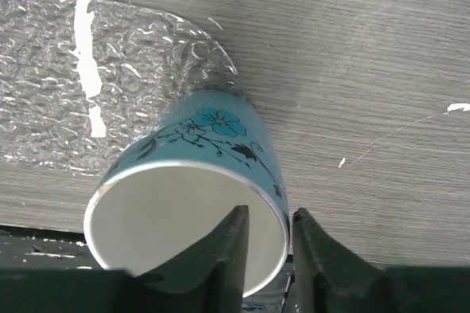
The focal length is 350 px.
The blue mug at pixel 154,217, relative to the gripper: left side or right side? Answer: Left
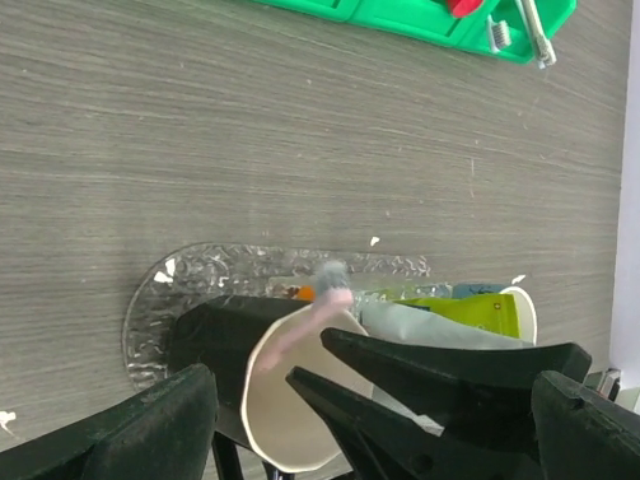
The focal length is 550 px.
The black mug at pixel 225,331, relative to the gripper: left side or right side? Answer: Left
